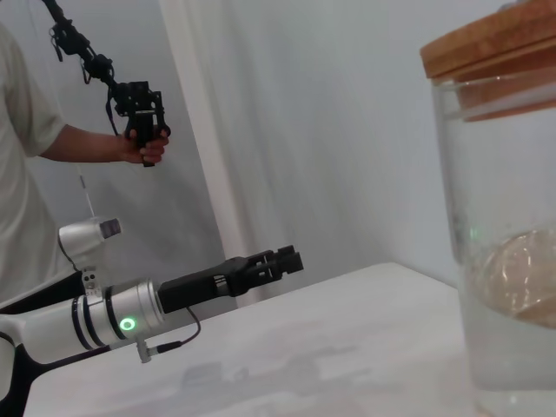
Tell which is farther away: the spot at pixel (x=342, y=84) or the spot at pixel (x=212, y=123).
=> The farther one is the spot at pixel (x=212, y=123).
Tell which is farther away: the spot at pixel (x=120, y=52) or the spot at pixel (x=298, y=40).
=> The farther one is the spot at pixel (x=120, y=52).
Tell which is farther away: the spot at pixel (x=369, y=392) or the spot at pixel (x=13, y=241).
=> The farther one is the spot at pixel (x=13, y=241).
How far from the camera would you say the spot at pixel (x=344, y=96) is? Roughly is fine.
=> It's roughly 83 centimetres from the lens.
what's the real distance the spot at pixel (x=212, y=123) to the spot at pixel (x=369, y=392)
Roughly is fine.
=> approx 115 centimetres
